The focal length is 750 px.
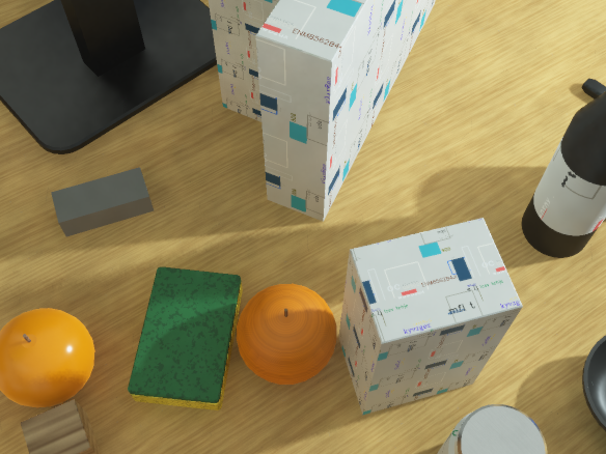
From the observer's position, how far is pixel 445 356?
49.5 centimetres

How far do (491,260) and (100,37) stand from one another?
16.70 inches

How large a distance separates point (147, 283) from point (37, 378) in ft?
0.420

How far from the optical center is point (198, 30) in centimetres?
75.3

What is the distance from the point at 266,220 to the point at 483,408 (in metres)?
0.263

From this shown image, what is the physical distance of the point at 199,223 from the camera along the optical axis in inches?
25.73

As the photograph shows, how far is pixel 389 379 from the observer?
507mm

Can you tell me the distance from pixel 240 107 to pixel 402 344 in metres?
0.336

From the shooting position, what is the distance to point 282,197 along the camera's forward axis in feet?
2.132

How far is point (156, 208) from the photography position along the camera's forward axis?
661 mm

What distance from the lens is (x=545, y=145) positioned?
0.697 meters

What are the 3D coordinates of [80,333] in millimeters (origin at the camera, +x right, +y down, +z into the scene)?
(-161, 77, 550)

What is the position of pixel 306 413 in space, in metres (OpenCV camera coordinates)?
(0.003, 0.142, 0.571)

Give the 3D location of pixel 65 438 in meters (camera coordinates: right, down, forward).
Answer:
(-0.164, 0.147, 0.523)

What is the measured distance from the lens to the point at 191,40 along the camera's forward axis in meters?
0.746

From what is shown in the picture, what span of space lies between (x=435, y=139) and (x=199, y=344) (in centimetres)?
29.6

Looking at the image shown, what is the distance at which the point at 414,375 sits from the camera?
1.690ft
